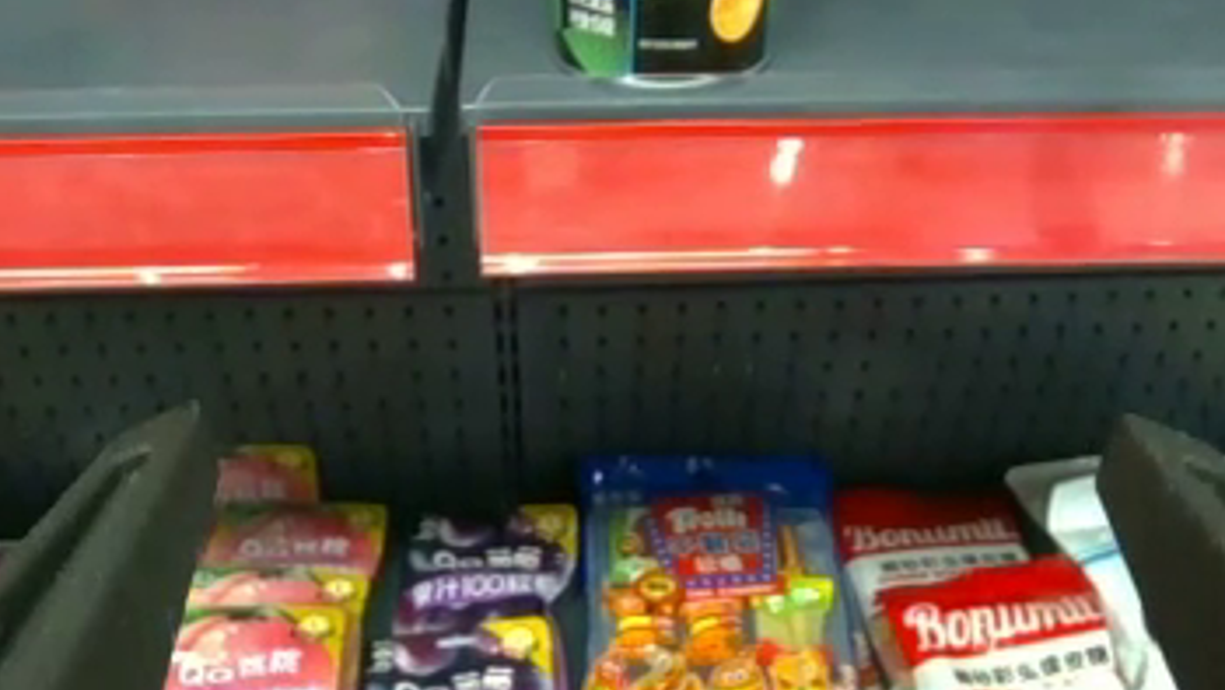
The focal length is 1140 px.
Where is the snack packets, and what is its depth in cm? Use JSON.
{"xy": [708, 614], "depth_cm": 66.2}
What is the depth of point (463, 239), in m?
0.32
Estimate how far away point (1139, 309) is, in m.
0.71
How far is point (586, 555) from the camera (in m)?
0.69
